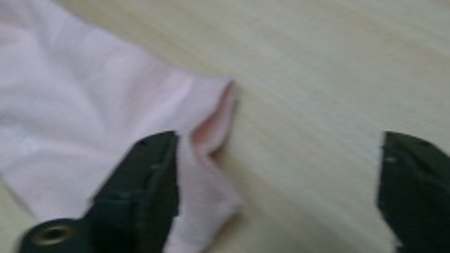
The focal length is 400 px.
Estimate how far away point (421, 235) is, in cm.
7.6
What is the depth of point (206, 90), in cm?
15.5
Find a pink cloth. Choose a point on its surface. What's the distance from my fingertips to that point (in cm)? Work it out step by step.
Where the fingertips would meet: pixel (276, 159), depth ≈ 11.2 cm
Pink cloth: pixel (51, 93), depth ≈ 17.7 cm
Ahead = object depth - fingertip depth = 17.7 - 11.2 = 6.5 cm
Right of the fingertips ≈ -9.6 cm
Down from the fingertips ≈ -2.6 cm
Distance = sqrt(ahead^2 + right^2 + down^2) = sqrt(6.5^2 + (-9.6)^2 + (-2.6)^2) = 11.9 cm
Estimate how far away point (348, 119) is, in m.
0.144
